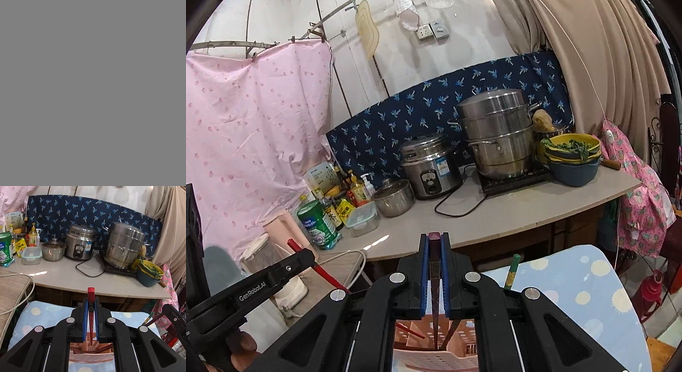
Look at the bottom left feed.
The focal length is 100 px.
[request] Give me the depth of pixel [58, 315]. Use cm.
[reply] 42.7 centimetres
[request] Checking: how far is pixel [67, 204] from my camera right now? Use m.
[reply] 0.752 metres
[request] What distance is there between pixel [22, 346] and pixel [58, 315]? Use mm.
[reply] 415 millimetres
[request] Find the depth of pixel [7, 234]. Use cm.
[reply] 45.0 centimetres
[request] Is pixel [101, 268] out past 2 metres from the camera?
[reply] no
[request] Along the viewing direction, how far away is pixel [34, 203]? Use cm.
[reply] 69.5 centimetres
